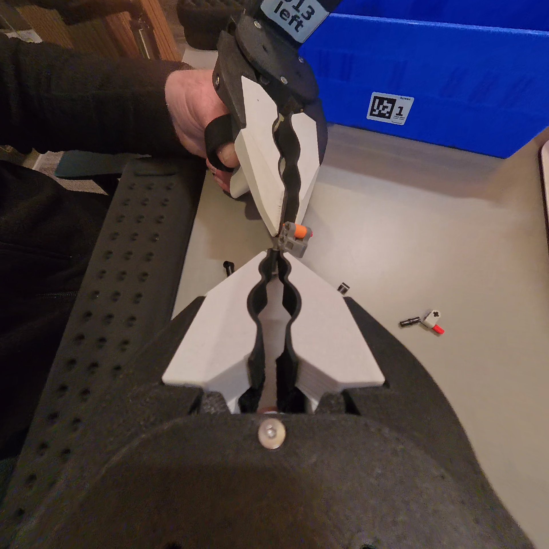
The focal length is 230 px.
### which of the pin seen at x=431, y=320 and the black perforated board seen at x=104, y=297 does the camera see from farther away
Looks like the black perforated board.

